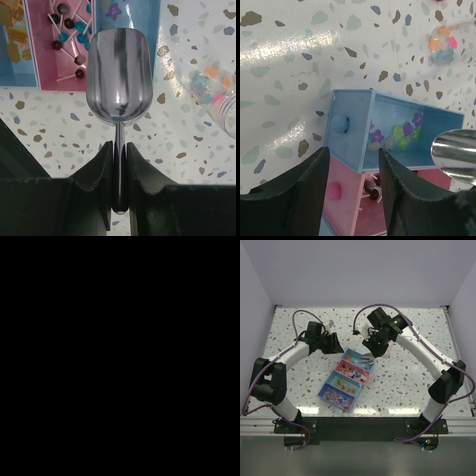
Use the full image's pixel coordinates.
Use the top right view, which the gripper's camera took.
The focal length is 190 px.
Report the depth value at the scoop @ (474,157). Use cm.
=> 19.8 centimetres
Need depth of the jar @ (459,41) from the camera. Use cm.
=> 26.2 centimetres
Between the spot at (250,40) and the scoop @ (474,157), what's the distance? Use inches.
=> 9.8 inches
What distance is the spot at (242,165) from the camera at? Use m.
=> 0.188 metres
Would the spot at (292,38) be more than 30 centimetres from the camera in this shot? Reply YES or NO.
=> NO
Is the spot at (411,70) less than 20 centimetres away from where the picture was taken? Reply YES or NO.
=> NO
